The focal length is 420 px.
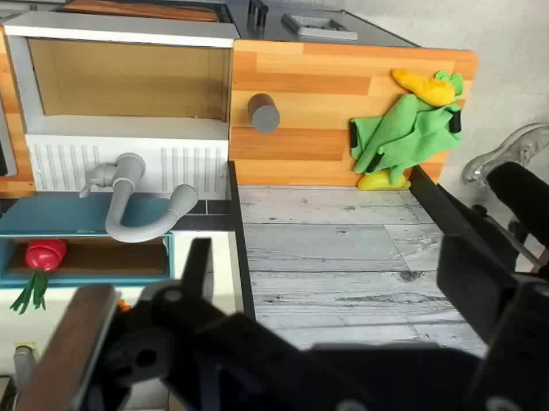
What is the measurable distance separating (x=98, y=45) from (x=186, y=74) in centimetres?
14.7

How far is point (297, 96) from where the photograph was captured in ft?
2.211

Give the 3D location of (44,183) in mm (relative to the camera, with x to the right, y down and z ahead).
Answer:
(-396, -38, 706)

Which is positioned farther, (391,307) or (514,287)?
(391,307)

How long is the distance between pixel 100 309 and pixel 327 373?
59 mm

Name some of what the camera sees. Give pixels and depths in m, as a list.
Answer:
- wooden table (314,142): 0.721 m
- grey cylinder (266,118): 0.619 m

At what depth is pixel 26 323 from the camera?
91.3 centimetres

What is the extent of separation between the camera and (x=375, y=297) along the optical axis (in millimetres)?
533

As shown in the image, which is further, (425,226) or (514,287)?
(425,226)

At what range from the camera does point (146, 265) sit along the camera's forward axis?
0.708 m

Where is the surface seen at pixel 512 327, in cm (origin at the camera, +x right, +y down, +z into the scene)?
(5.3, 2.7, 9.6)

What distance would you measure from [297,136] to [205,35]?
21.7 centimetres

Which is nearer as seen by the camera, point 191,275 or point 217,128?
point 191,275

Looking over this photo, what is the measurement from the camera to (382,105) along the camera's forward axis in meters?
0.700

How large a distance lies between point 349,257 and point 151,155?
36.4 cm

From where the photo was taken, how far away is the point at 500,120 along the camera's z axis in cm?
136.6

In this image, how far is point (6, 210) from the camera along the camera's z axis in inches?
27.39

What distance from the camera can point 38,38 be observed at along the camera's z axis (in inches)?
26.01
